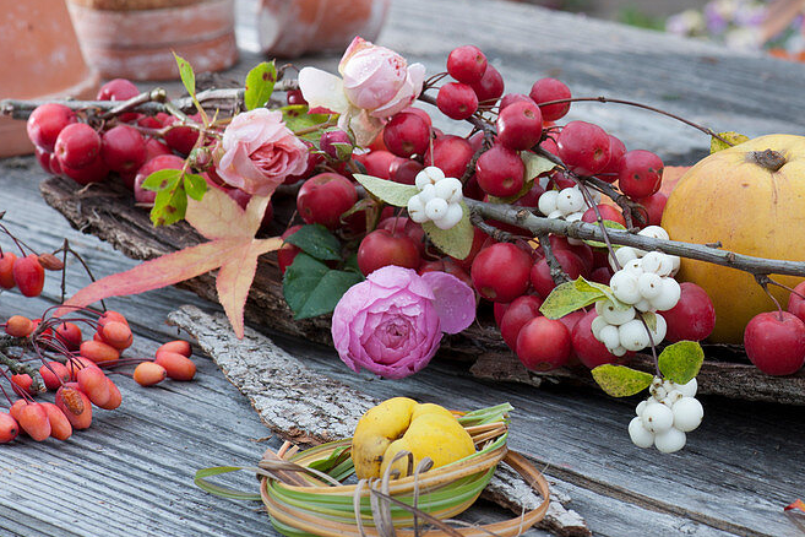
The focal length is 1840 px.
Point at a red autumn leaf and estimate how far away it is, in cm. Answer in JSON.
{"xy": [201, 258], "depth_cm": 75.0}
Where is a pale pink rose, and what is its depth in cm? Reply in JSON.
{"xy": [365, 87], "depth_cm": 72.6}
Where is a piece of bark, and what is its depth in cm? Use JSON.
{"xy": [331, 406], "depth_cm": 69.7}
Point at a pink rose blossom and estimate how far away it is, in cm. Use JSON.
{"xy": [398, 320], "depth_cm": 71.1}
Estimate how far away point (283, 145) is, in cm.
73.0
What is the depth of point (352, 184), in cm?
75.5
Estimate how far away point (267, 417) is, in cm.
68.9
